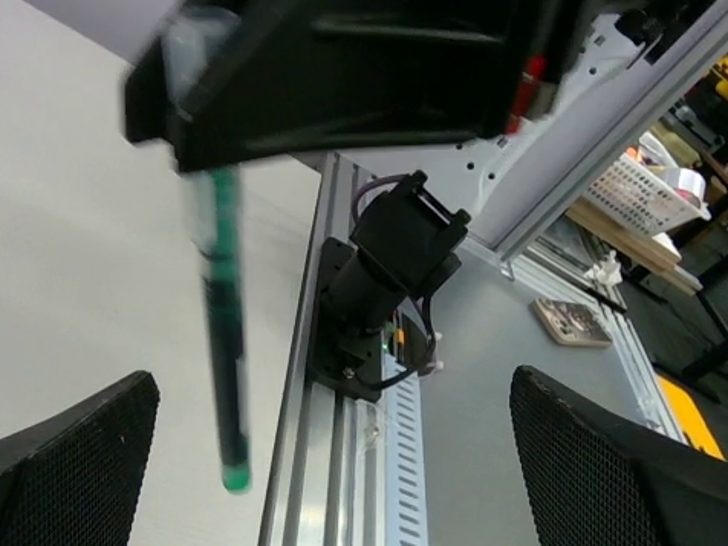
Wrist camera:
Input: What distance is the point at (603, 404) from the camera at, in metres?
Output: around 0.758 metres
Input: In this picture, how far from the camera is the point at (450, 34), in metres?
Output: around 0.133 metres
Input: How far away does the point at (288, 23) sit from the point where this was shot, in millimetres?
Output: around 104 millimetres
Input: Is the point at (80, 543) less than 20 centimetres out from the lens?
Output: yes
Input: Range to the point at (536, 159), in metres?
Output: around 0.808 metres
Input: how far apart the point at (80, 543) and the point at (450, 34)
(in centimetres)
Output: around 12.5 centimetres
